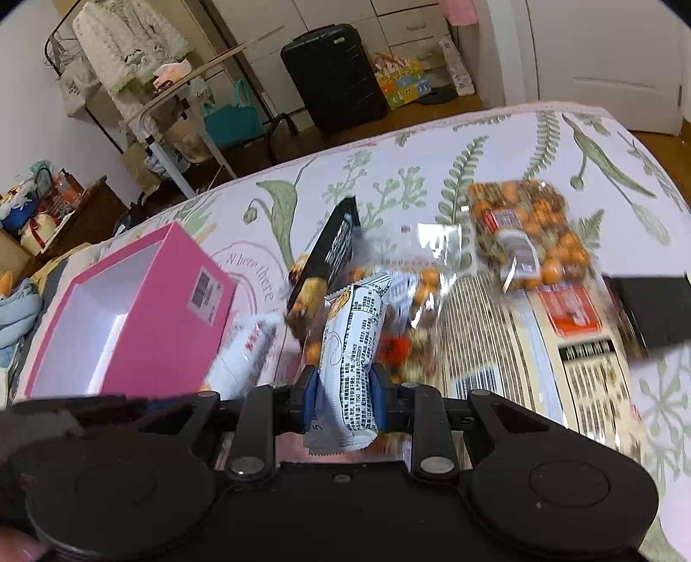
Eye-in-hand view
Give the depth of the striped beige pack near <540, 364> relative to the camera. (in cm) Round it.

15 cm.

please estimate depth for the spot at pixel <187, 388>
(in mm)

262 mm.

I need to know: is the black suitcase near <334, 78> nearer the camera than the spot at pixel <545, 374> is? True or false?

False.

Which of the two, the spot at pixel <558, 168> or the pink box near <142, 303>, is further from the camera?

The spot at pixel <558, 168>.

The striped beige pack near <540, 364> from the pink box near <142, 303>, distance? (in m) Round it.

0.29 m.

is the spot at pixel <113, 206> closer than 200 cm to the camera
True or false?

True.

